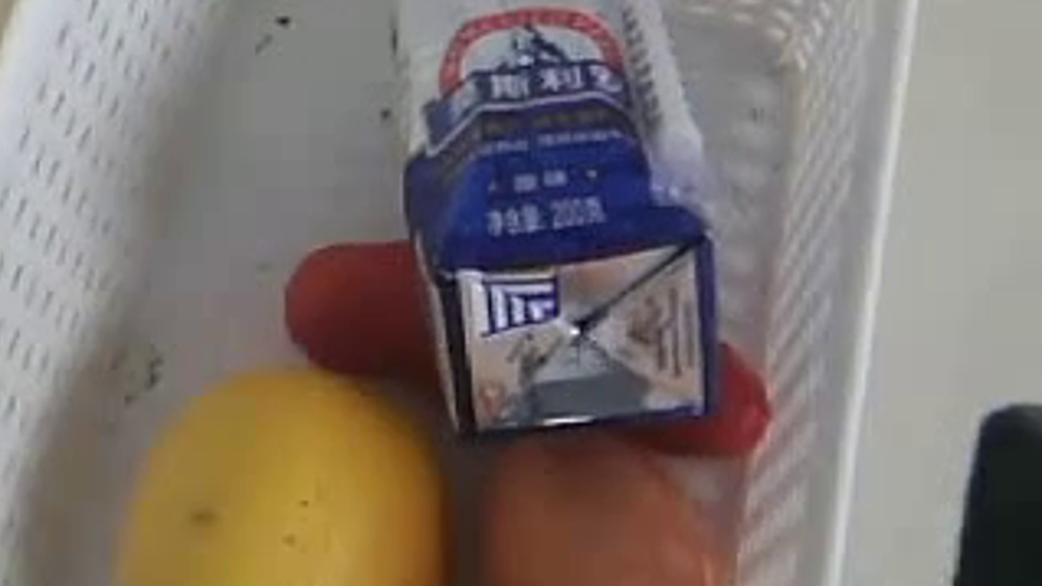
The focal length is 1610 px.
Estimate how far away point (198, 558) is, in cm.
26.3
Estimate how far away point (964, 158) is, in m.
0.34
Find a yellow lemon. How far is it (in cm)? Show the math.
Position in the image: (280, 558)
Edges: (119, 559), (440, 559)
Span in the image = 440 - 119 = 321 px
True span ≈ 5.5 cm
Distance = focal length * true span / span in the image = 1610 * 5.5 / 321 = 27.6 cm
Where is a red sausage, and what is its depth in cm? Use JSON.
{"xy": [352, 299], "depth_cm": 30.7}
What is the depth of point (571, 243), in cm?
24.9
